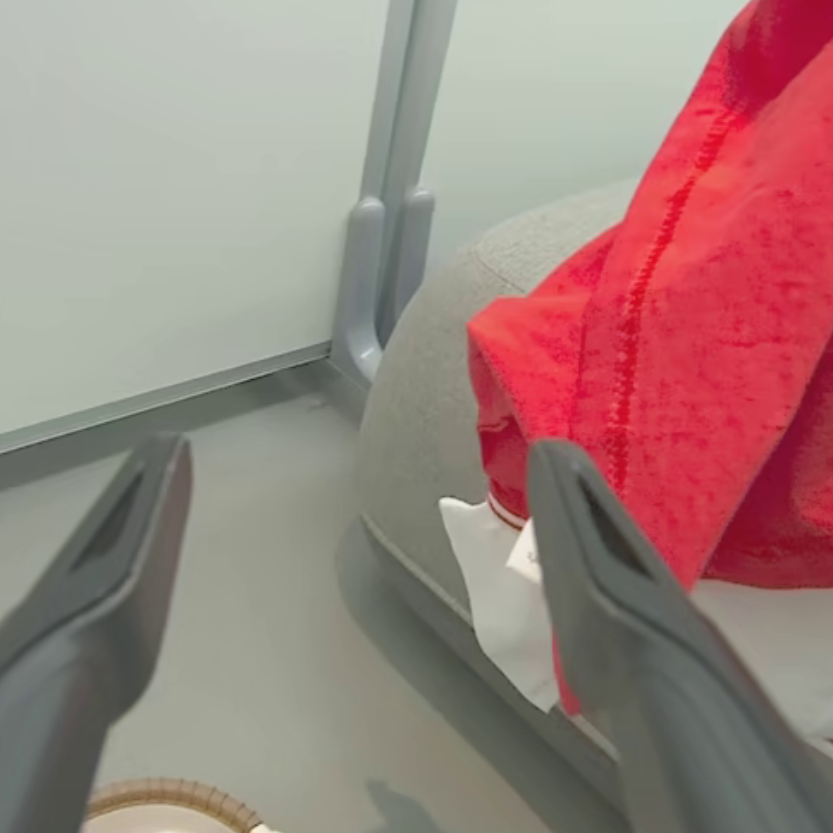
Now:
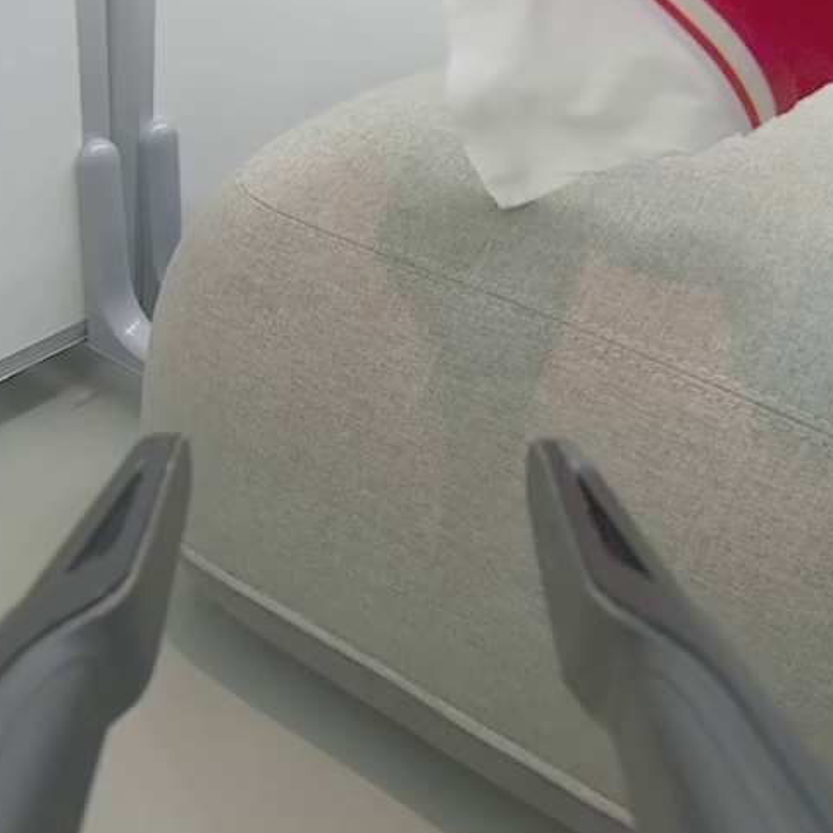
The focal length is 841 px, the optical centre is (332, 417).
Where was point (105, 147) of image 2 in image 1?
[376, 205]
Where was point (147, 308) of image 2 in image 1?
[382, 338]
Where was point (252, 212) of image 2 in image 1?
[479, 275]
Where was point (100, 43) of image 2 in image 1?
[386, 122]
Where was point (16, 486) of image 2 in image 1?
[249, 463]
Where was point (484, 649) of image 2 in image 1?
hidden
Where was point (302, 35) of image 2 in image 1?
[558, 127]
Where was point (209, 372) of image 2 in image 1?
[422, 391]
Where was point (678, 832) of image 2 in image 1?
on the gripper
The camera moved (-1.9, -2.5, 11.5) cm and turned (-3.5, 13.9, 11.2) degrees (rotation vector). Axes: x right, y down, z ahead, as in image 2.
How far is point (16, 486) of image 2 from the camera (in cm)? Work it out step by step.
Same point in image 1: (249, 463)
Lens distortion: small
Corrected for the turn = (249, 463) rotated by (3.5, -13.9, -11.2) degrees = (42, 449)
Shift in y = 449 - 486 = -37 px
Pixels from centre = 449 - 417 = 32 px
Depth = (focal length × move down - pixels from centre × move ahead) / shift = (841 × (-2.5) - 32 × 11.5) / (-37) = (-2102.5 - 368) / (-37) = -2470.5 / (-37) = 66.8 cm
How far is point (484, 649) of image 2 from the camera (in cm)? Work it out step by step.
Same point in image 1: hidden, so can't triangulate
Estimated depth ≈ 39.3 cm
